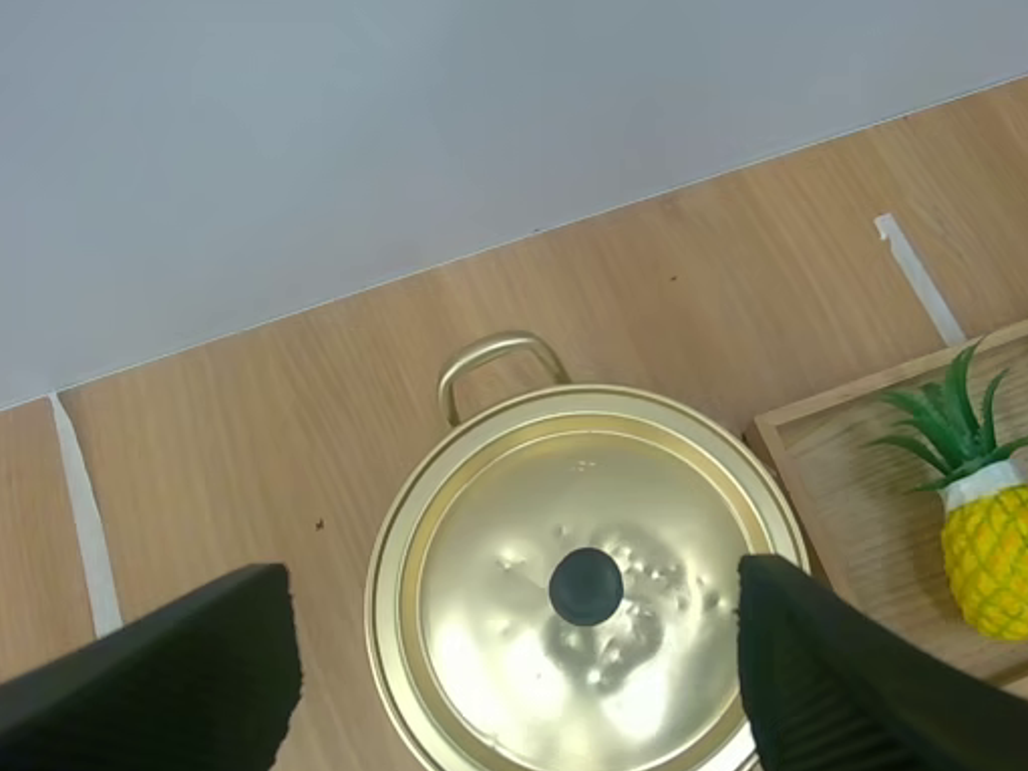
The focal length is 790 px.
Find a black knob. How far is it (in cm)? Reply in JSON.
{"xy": [588, 584], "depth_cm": 27.8}
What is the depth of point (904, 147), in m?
0.465
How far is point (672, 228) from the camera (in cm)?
44.4
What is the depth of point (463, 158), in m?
0.362
